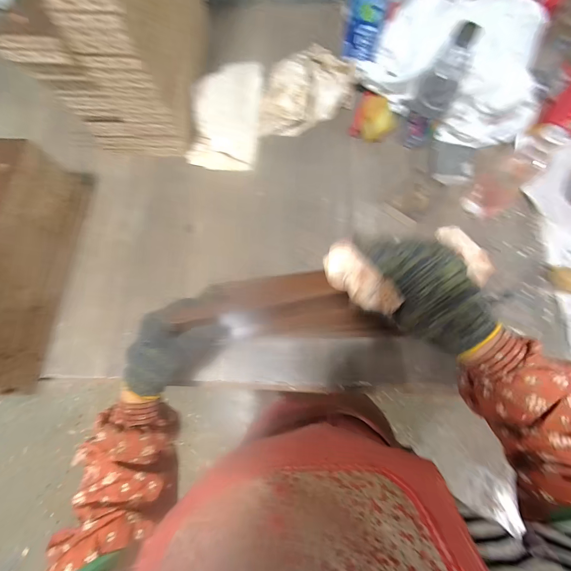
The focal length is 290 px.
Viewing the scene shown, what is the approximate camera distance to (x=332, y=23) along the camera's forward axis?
2.104 ft

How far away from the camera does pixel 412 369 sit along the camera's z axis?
441 millimetres

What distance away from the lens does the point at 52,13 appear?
32.6 cm

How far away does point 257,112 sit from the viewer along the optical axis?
0.545m

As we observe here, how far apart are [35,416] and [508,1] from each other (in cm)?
192.5

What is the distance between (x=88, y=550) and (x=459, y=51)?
29.81 inches

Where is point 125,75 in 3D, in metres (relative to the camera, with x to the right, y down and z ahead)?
(-0.221, -0.290, 0.396)

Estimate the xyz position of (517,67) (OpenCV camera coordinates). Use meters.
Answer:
(0.410, -0.385, 0.506)

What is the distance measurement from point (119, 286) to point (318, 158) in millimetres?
426

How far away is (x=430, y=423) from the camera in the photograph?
4.063 feet

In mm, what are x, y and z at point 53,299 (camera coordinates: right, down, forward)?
(-376, 23, 465)

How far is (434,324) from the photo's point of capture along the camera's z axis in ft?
0.903

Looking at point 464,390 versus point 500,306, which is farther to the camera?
point 500,306

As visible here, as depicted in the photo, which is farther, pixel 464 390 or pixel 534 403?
pixel 464 390

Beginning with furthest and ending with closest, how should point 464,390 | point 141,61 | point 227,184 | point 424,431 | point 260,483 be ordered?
point 424,431
point 227,184
point 141,61
point 464,390
point 260,483

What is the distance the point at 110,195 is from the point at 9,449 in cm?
135.1

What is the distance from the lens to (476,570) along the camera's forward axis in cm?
17.7

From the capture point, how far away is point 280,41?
0.655 metres

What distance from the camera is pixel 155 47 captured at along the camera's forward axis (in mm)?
410

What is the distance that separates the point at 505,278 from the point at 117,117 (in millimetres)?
706

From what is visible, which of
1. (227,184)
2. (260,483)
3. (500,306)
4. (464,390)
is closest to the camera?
(260,483)

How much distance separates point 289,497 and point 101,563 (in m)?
0.200

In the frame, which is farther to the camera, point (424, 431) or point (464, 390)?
point (424, 431)
